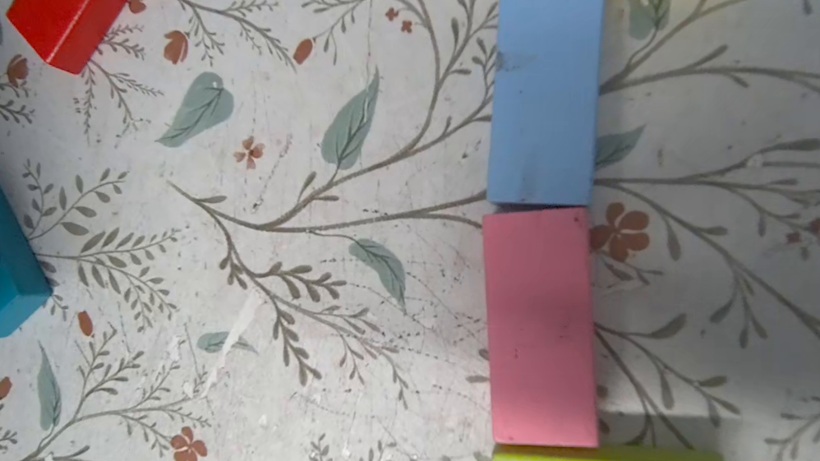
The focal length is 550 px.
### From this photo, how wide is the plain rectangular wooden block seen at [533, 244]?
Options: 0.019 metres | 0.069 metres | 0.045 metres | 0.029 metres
0.029 metres

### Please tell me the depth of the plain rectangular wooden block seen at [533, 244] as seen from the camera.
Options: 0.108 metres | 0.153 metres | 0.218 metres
0.153 metres

